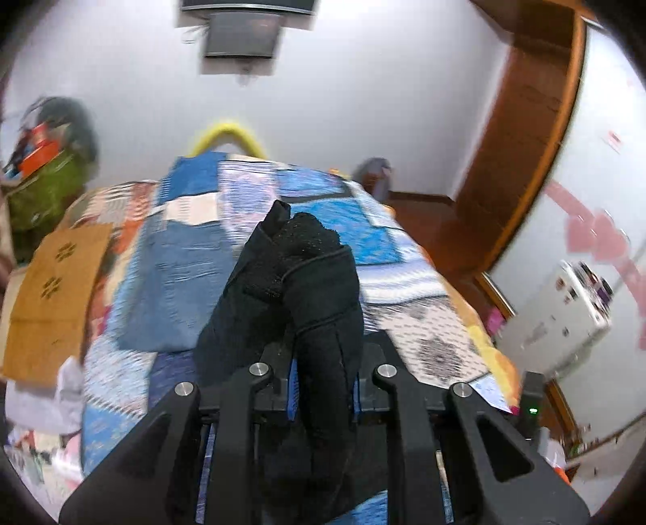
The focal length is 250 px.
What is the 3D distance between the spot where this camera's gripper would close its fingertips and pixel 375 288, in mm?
388

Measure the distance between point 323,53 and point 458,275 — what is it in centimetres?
167.9

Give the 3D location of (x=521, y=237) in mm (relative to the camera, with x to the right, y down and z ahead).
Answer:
(1177, -140, 1126)

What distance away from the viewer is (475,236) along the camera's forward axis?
198.6 centimetres

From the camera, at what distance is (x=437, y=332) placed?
448mm

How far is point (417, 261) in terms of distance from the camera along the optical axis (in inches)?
23.28

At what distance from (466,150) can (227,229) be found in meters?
2.39

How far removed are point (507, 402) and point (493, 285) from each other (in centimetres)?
123.6

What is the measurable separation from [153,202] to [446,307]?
2.744 feet

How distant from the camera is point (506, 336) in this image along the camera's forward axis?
0.96 metres

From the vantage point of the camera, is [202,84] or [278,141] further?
[278,141]

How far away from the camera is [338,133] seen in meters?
1.53

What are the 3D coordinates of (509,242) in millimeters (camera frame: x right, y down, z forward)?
(1145, -115, 1214)

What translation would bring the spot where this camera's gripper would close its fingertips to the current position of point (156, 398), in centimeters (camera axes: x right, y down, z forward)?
(-24.9, 17.0, 13.2)

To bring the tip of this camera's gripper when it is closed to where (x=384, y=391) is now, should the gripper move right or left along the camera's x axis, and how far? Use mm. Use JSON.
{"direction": "right", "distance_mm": 20}

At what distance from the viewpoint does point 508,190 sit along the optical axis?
5.366ft

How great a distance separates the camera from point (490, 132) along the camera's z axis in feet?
5.49

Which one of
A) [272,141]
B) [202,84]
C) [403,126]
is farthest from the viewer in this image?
[403,126]

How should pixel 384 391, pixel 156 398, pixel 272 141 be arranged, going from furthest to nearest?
pixel 272 141, pixel 156 398, pixel 384 391

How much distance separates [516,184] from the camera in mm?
1538

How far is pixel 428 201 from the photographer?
2.31 metres

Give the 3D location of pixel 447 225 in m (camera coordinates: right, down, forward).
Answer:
(1.102, -0.315, 2.008)

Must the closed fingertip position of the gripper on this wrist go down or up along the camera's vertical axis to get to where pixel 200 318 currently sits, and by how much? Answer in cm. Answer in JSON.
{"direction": "down", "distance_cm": 6.6}

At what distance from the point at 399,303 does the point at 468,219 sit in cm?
211.7

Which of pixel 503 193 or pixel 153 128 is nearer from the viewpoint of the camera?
pixel 153 128

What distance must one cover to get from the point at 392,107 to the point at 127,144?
1786mm

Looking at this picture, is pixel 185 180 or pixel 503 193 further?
pixel 503 193
